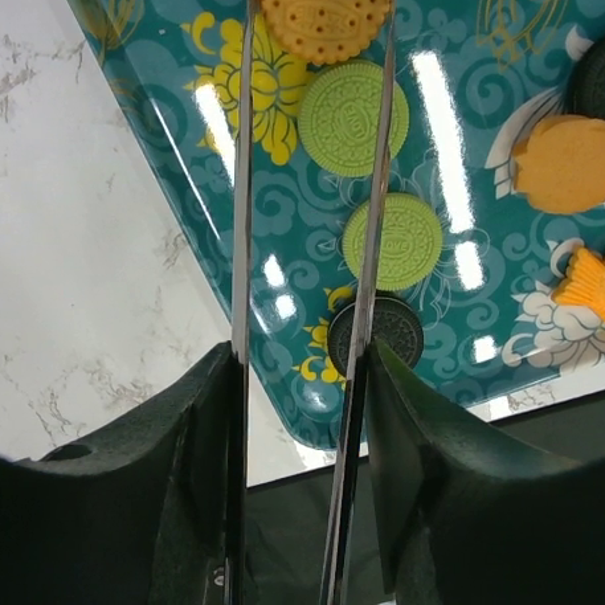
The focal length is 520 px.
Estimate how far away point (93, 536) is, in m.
0.052
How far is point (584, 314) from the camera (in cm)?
25.7
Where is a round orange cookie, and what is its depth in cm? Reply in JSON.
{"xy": [323, 9], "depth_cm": 18.8}
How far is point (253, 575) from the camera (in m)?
0.321
